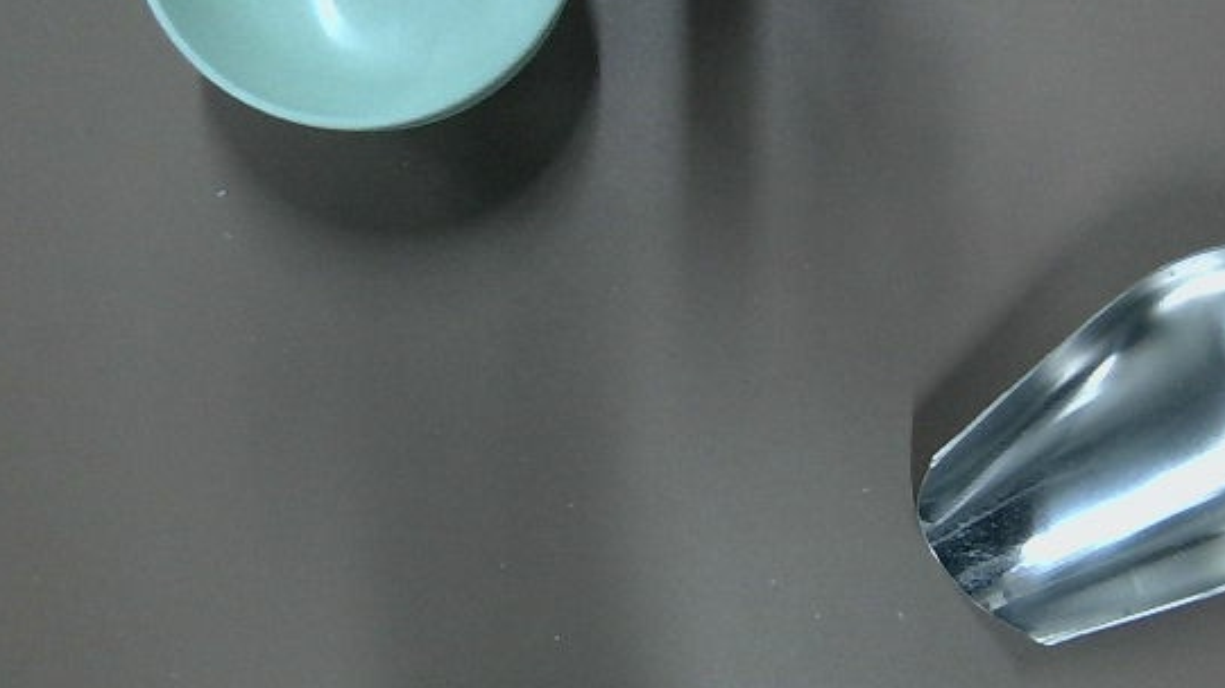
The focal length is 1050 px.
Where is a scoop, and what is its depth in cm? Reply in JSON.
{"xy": [1194, 449], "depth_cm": 32.1}
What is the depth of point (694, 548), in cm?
34.9
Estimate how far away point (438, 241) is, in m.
0.350
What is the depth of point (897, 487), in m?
0.347
